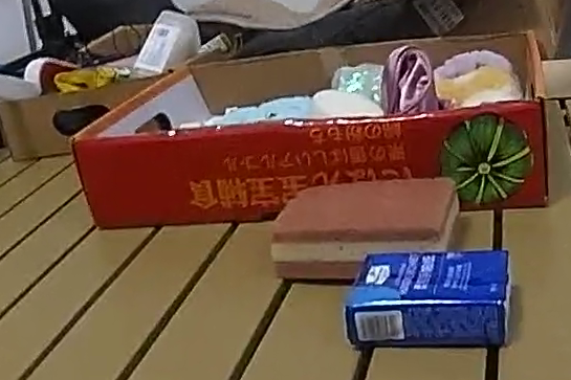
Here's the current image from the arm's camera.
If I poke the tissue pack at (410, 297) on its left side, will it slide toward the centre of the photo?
No

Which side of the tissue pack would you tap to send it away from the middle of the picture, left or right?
Left

